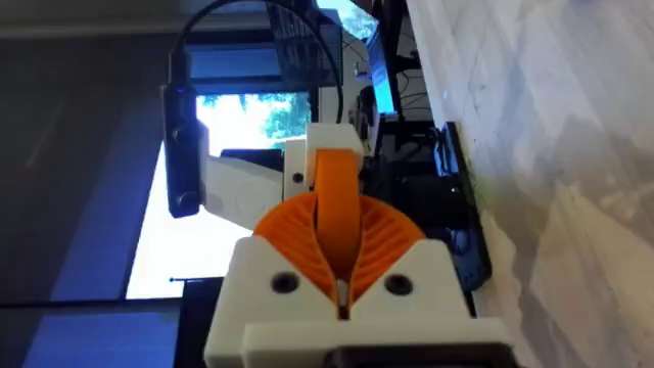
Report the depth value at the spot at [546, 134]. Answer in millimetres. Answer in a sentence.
The depth is 272mm.

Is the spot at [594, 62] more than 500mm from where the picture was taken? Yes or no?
No.

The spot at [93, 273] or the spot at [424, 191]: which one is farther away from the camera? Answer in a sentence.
The spot at [93, 273] is deeper.

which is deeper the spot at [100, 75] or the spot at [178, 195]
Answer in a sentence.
The spot at [100, 75] is farther.

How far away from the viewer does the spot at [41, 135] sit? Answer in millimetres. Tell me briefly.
Close to 2611mm.

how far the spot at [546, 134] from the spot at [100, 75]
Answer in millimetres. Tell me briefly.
Somewhere around 3377mm.

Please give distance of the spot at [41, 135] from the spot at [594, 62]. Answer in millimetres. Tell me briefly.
Around 3248mm.

